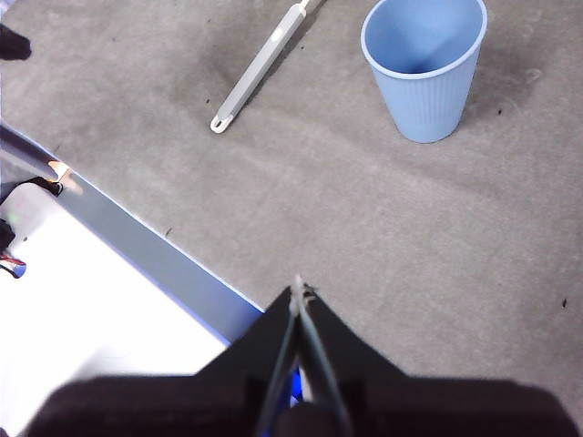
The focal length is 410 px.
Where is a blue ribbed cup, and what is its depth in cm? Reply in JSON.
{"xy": [422, 45], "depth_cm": 33.0}
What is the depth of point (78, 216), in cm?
46.1
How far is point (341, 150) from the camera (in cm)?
38.9
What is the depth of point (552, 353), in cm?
28.4
